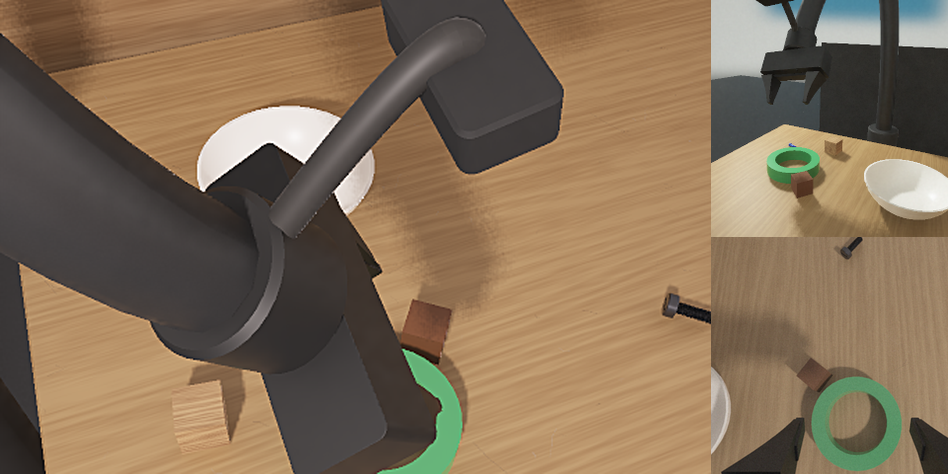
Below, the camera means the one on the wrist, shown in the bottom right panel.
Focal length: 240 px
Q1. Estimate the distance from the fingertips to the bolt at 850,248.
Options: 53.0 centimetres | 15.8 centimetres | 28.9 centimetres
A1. 28.9 centimetres

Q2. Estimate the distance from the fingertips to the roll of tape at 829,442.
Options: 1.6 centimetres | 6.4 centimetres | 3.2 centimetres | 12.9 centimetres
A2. 12.9 centimetres

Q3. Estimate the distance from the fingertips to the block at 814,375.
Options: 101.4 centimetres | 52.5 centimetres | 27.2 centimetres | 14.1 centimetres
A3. 14.1 centimetres

